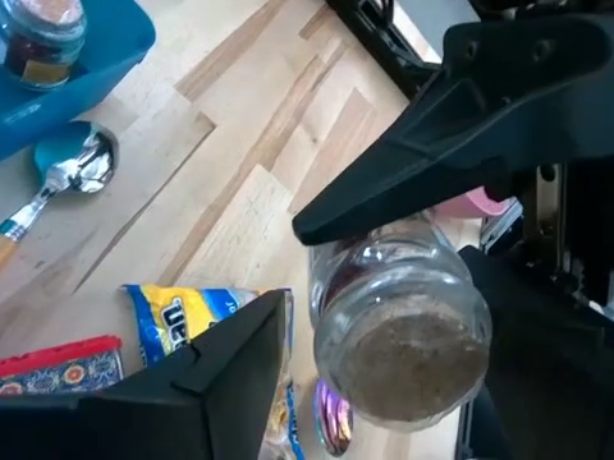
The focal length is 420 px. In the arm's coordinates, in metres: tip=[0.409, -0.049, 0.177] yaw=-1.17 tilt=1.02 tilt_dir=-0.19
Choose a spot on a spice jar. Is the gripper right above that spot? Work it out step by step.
Spice jar: pixel (398, 311)
Going straight down, the gripper lands at: (379, 306)
Offset right in the image: about -0.019 m, after correcting for the viewing angle (in raw pixels, the point is right of the landing spot)
Offset up in the image: about -0.009 m
Image right, in the arm's axes = (cos(yaw), sin(yaw)) = (cos(-1.17), sin(-1.17)) = (0.390, -0.921)
Image up, in the arm's axes = (-sin(yaw), cos(yaw)) = (0.921, 0.390)
Move = offset right * image right + offset up * image up = -0.019 * (0.390, -0.921) + (-0.009) * (0.921, 0.390) = (-0.016, 0.014) m
New position = tip + move = (0.409, -0.049) + (-0.016, 0.014) = (0.393, -0.035) m
Distance to move = sqrt((-0.016)^2 + 0.014^2) = 0.021 m
Lined up (within 0.02 m)? 0.021 >= 0.02, so no
